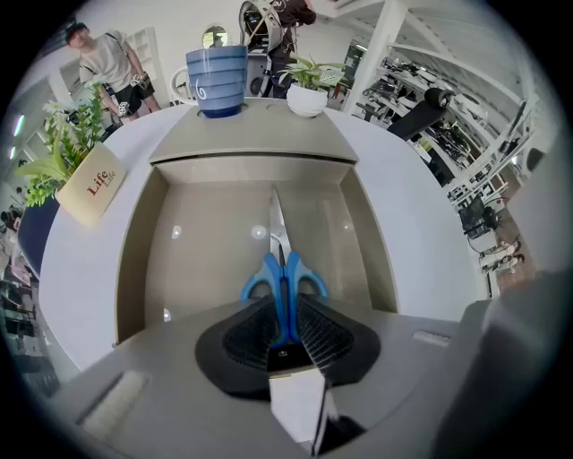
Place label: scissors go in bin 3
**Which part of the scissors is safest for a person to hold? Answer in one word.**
Handles

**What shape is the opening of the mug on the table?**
Round

**which is nearer, pixel (291, 179) or the spot at pixel (252, 135)**
The spot at pixel (252, 135)

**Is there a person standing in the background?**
Yes, there is.

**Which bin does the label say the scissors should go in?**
Bin 3

